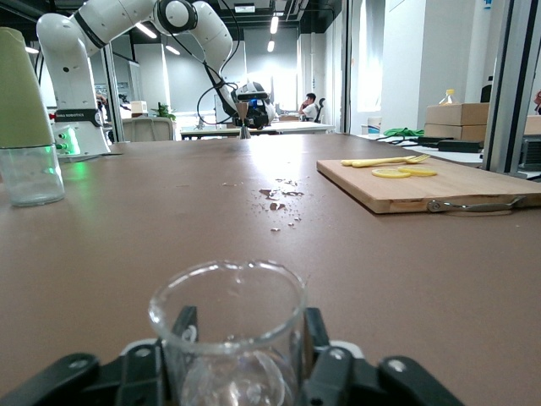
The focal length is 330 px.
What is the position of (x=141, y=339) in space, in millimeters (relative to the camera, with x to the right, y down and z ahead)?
(-70, 73, 174)

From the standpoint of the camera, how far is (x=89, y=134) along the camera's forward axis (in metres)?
0.995

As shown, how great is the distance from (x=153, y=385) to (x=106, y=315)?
12.7 centimetres

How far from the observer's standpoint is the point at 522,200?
1.222ft

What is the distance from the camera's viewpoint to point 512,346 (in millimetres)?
160

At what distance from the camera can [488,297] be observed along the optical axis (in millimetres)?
202

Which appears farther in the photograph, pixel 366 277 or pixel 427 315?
pixel 366 277

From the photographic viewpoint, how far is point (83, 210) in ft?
1.427

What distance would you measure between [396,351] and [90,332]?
0.538 feet

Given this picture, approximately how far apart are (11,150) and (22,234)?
6.77 inches

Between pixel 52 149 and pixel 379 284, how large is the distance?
0.497m

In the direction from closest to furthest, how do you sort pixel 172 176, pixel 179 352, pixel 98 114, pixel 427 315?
pixel 179 352, pixel 427 315, pixel 172 176, pixel 98 114

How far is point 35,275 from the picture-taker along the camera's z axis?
0.830ft

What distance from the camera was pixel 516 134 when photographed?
1.754ft

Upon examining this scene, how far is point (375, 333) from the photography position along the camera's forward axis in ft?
0.567

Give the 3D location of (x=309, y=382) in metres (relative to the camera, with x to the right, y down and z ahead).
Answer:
(0.011, 0.051, 0.093)

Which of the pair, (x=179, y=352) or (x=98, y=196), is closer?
(x=179, y=352)

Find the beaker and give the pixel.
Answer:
[229,326]
